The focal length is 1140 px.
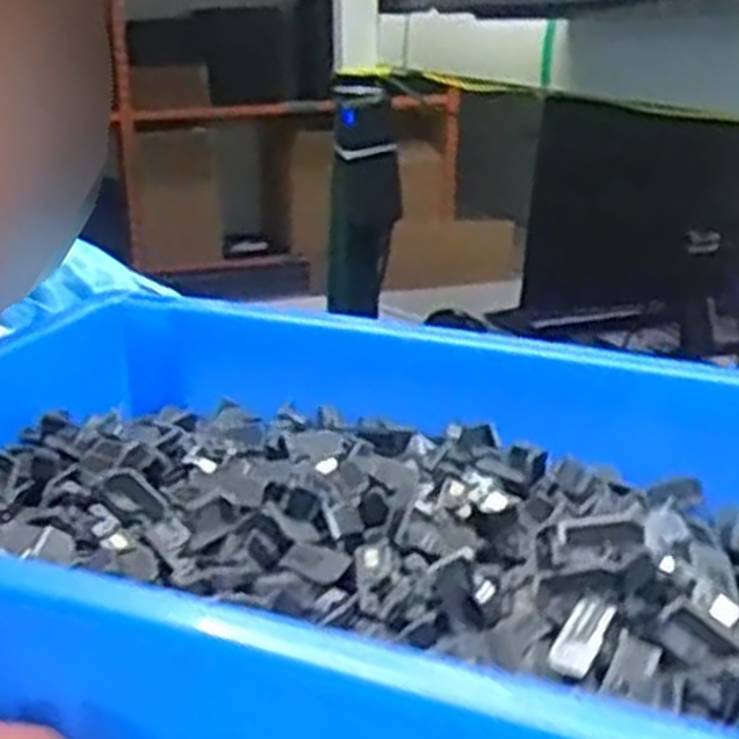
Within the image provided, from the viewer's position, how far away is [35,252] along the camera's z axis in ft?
1.813

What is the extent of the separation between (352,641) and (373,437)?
0.190 metres

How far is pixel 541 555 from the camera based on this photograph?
0.974 ft

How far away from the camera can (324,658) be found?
8.32 inches

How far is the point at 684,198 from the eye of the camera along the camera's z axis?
5.172 feet

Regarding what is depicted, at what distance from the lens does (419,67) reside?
118.0 centimetres

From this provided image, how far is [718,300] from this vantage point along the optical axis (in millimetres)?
1673

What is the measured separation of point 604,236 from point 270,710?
1386 mm

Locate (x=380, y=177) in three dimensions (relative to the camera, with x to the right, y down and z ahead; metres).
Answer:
(0.008, -0.208, 1.315)

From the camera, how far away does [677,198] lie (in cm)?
157.3

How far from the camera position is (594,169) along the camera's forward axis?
1488 millimetres

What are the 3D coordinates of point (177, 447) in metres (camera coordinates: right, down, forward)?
(-0.062, 0.025, 0.367)

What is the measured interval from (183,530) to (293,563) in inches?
1.28

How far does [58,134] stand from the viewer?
1.733 ft

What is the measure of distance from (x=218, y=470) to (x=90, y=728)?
0.362 ft

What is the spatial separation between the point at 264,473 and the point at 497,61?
882mm

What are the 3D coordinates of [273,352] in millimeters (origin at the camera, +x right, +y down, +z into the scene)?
(-38, -6, 453)
